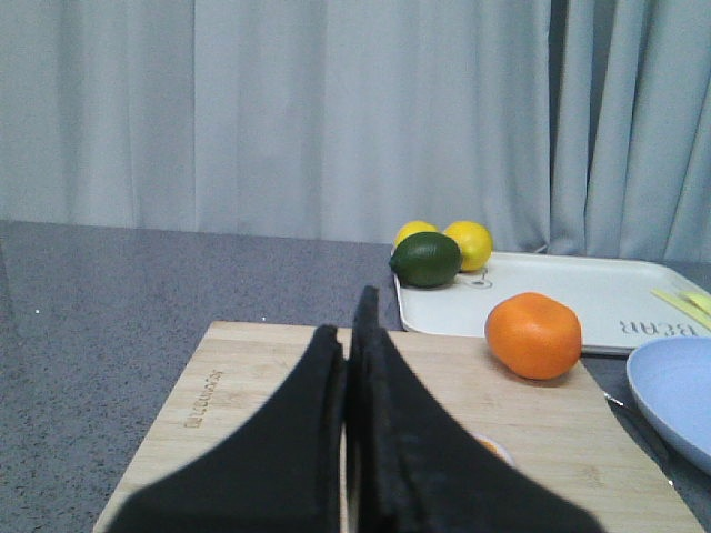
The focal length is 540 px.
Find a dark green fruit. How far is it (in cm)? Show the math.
Pixel: (426, 261)
Edges: (390, 259), (461, 259)
Apparent span = 461 - 390 = 71 px
True span ~ 8.3 cm
Distance = focal length * true span / apparent span = 540 * 8.3 / 71 = 63.1 cm
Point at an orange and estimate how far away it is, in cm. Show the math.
Pixel: (534, 333)
Edges: (505, 365), (565, 305)
Apparent span = sqrt((565 - 505)**2 + (365 - 305)**2) = 85 px
True span ~ 6.9 cm
Distance = focal length * true span / apparent span = 540 * 6.9 / 85 = 43.8 cm
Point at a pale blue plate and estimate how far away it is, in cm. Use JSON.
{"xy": [668, 369], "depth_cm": 48.0}
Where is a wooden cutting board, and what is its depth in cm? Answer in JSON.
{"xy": [561, 433], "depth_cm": 37.9}
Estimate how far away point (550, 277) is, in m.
0.719
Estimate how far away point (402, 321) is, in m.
0.538
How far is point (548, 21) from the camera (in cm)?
72.0
